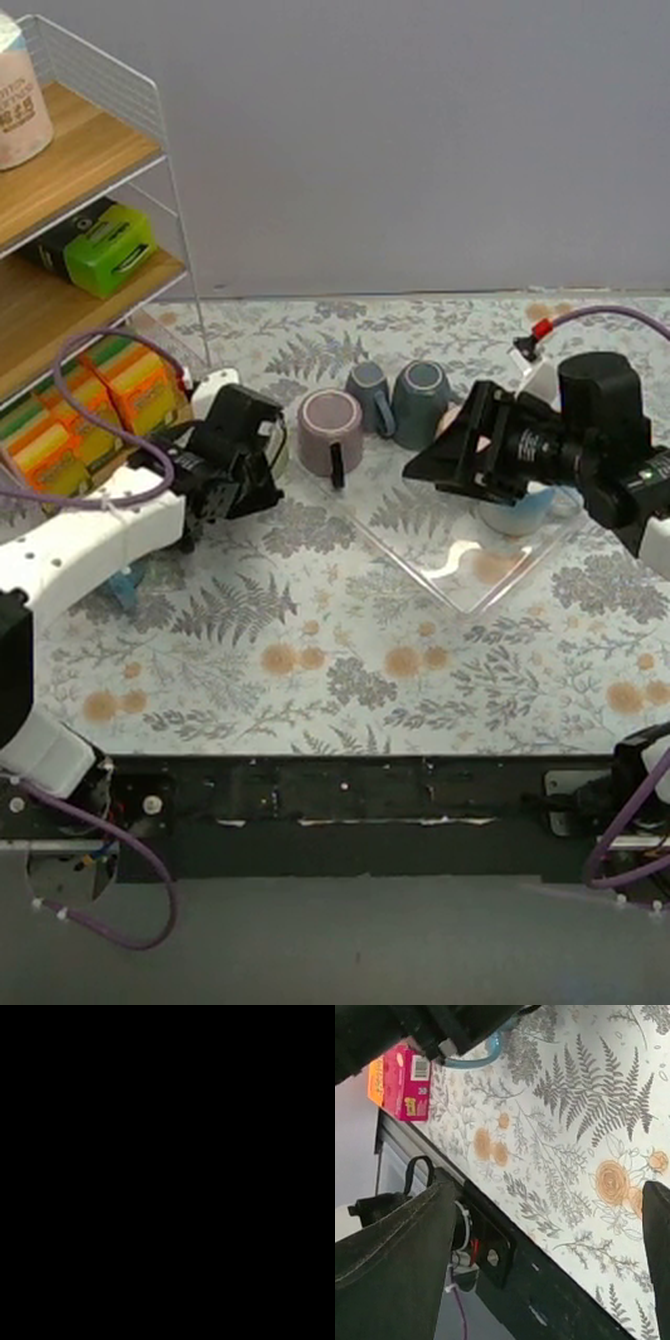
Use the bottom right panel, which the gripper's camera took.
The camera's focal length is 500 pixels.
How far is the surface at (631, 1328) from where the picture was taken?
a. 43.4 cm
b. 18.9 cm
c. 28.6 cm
a
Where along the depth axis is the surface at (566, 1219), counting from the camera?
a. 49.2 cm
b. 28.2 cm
a
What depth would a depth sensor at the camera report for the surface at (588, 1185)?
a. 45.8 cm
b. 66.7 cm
a
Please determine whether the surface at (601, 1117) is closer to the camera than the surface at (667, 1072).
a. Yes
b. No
b
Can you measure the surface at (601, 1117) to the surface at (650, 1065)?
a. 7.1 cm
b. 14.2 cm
a
